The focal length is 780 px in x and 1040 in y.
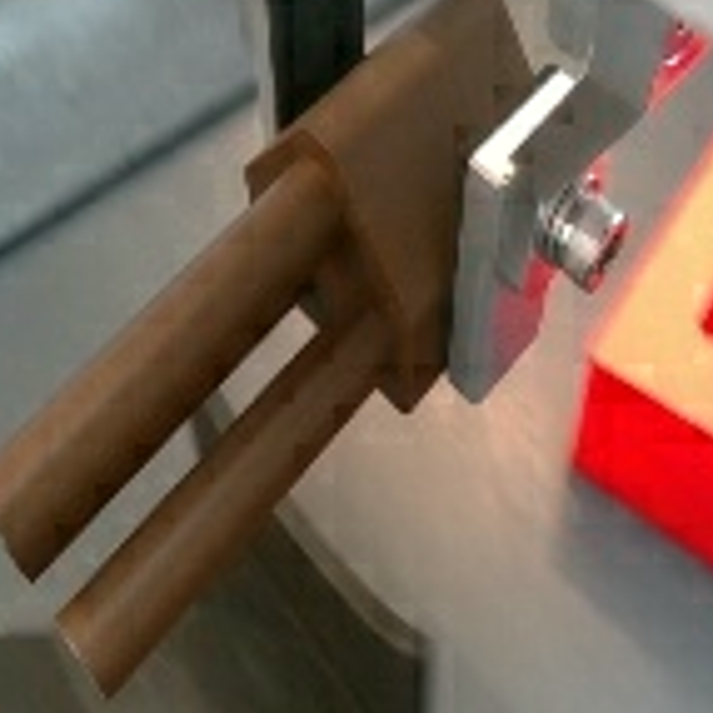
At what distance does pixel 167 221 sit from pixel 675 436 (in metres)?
0.259

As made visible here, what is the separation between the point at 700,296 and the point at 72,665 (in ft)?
0.818

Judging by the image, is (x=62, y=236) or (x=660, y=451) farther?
(x=62, y=236)

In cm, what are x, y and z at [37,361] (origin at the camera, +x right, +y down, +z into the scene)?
(-14.6, 0.2, 35.6)

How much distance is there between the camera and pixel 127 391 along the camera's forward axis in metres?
0.113

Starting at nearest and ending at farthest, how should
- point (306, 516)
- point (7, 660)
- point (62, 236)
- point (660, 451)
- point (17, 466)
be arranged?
1. point (17, 466)
2. point (7, 660)
3. point (660, 451)
4. point (306, 516)
5. point (62, 236)

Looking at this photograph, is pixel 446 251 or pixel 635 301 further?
pixel 635 301

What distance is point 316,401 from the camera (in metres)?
0.129

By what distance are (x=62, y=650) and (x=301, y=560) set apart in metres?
0.101

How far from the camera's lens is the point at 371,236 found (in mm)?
125

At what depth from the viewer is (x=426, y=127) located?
129 mm

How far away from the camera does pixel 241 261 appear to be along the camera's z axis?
4.72 inches

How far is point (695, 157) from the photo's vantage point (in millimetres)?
410

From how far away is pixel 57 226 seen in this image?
0.405 meters

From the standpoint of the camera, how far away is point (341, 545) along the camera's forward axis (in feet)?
0.981

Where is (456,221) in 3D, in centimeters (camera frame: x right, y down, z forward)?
(1.7, -1.7, 13.2)

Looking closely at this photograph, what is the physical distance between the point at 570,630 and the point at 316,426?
181 mm

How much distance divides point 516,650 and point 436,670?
29 millimetres

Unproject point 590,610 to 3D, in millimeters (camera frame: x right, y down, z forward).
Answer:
(85, 70, 279)

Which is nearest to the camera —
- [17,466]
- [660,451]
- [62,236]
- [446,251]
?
[17,466]

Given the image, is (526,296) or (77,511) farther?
(526,296)

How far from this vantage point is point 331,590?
0.226m

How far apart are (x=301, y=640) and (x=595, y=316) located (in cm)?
17.7
